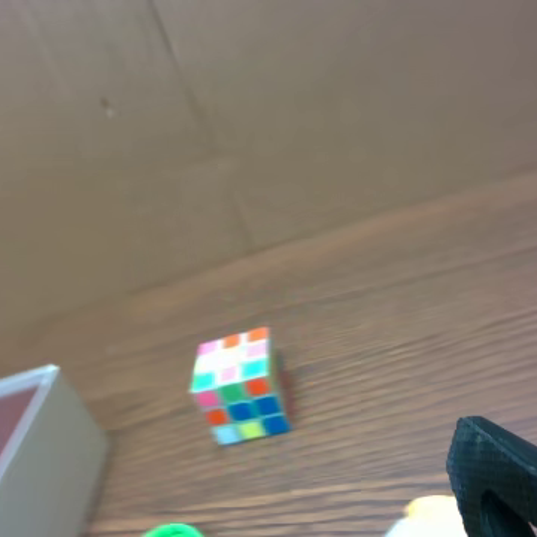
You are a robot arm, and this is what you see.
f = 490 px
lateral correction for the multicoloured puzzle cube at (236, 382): right
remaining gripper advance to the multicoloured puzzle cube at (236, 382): 0.196 meters
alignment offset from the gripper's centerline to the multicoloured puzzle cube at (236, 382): right 0.014 meters, down 0.138 meters
